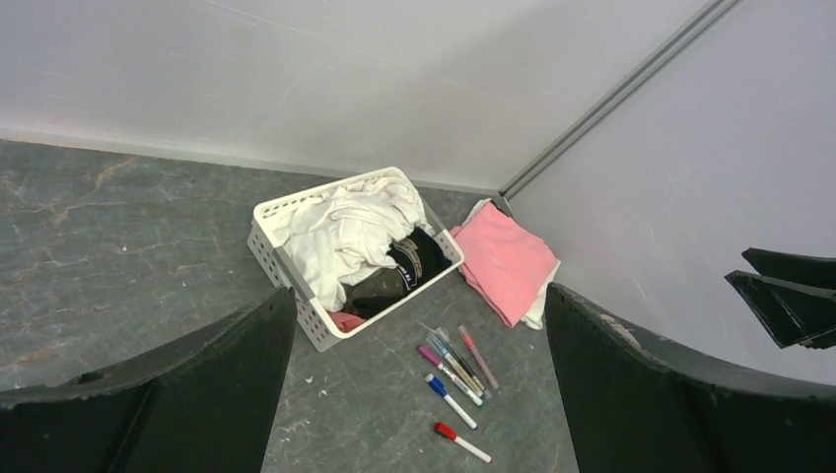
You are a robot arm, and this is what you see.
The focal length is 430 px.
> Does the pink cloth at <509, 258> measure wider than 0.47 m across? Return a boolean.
False
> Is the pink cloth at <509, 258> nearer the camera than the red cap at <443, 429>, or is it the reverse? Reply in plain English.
Comparing the pink cloth at <509, 258> with the red cap at <443, 429>, the nearer to the camera is the red cap.
